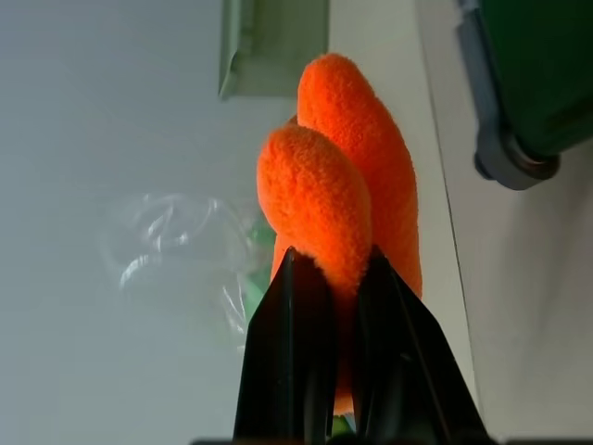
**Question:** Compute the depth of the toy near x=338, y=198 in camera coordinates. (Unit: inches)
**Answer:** About 2.7 in.

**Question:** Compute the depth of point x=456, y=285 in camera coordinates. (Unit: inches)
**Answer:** About 10.6 in.

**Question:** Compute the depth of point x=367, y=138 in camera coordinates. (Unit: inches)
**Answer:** About 3.6 in.

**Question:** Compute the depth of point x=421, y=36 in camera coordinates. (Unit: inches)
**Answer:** About 12.5 in.

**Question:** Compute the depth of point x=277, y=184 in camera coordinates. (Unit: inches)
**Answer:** About 2.8 in.

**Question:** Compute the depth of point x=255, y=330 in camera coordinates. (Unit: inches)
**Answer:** About 2.5 in.

